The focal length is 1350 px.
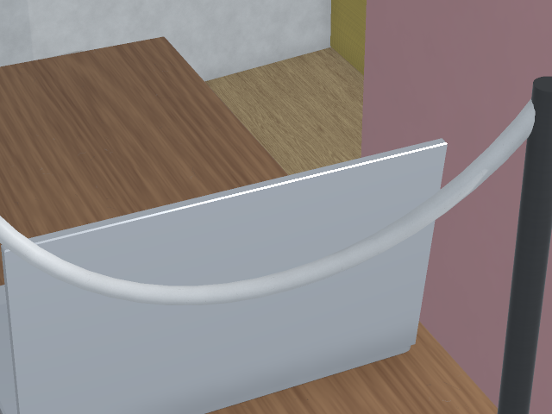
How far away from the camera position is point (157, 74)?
1628mm

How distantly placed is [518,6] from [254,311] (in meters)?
0.605

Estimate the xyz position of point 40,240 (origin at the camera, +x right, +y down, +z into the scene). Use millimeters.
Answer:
(-159, 23, 916)

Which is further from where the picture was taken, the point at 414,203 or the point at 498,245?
the point at 498,245

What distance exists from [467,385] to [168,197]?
0.405m

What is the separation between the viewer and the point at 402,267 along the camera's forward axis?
1.095 metres

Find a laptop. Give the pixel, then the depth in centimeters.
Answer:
(228, 341), 105.7 centimeters

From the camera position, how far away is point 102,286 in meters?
0.789

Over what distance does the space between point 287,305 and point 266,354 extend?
0.051 m

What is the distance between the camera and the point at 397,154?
39.96 inches

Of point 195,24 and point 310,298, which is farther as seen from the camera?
point 195,24

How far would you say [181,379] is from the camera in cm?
105.9

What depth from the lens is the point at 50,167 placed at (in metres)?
1.439

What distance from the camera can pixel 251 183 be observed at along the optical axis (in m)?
1.410

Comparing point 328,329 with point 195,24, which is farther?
point 195,24

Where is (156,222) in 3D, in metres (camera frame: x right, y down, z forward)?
(-0.084, 0.011, 0.950)

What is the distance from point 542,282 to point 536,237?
33 millimetres

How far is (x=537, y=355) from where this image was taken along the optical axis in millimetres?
1620
